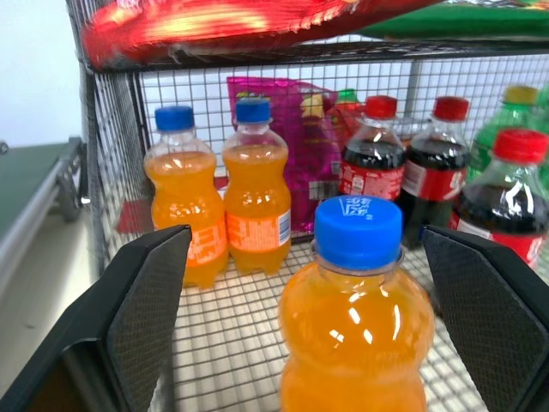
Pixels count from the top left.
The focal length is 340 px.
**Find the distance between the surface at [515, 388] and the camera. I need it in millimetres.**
64 mm

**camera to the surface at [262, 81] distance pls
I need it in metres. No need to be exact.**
0.43 m

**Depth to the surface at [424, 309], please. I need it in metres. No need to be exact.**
0.12 m

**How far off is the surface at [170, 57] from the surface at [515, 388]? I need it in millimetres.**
121 mm

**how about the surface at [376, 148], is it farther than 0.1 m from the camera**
yes

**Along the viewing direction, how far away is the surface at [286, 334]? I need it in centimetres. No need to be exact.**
13 cm

